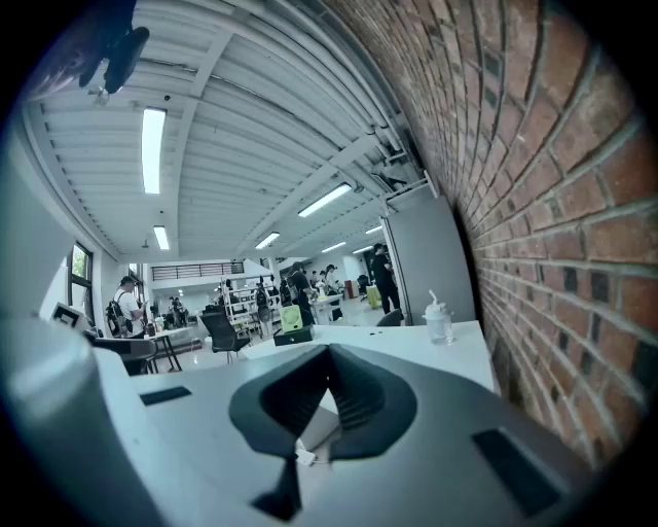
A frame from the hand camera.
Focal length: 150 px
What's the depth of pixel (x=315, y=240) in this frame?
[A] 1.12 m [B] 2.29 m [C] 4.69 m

C

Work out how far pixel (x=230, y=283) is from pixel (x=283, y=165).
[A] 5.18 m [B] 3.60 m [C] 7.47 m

B

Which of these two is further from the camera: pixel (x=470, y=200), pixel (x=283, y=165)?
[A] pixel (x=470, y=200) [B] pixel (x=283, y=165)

B

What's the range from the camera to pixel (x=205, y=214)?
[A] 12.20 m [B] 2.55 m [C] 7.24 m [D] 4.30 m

B

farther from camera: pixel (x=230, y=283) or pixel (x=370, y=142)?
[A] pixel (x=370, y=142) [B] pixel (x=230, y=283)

B

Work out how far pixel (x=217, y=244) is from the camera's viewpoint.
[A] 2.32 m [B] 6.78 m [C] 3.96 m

C

